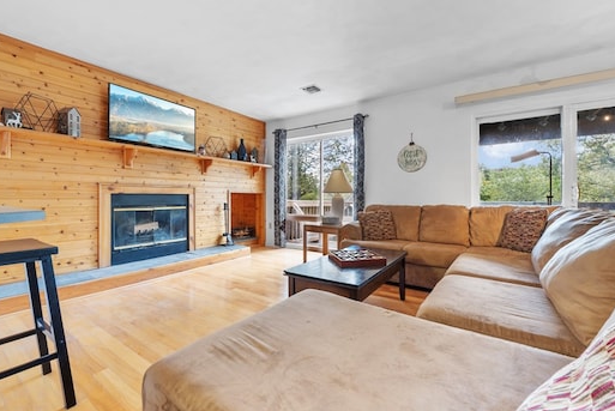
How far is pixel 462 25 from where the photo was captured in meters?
2.49

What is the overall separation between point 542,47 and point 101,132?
189 inches

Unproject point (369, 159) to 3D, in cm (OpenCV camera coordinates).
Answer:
(97, -70, 444)

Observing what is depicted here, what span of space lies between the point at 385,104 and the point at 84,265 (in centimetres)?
432

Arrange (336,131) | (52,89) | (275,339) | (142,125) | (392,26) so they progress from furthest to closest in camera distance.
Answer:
(336,131) > (142,125) > (52,89) > (392,26) > (275,339)

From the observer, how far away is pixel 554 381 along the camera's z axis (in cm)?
58

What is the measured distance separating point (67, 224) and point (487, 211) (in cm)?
452

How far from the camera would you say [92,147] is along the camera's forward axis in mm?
3285

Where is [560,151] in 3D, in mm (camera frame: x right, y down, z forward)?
(2889, -612, 3270)

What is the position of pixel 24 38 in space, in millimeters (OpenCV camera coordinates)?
(-2645, -1559, 2758)

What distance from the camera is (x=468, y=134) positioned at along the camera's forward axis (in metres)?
3.67

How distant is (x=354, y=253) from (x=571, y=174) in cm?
272

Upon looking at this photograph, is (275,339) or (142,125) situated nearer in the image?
(275,339)

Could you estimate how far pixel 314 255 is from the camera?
4.61m

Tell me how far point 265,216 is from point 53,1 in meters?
3.99

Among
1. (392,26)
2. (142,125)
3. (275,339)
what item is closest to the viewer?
(275,339)

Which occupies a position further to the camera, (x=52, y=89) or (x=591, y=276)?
(x=52, y=89)

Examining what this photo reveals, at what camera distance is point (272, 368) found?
33.3 inches

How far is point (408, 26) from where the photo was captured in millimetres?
2519

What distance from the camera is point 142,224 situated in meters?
3.74

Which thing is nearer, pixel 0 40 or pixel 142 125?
pixel 0 40

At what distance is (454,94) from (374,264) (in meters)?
2.79

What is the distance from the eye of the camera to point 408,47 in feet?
9.39
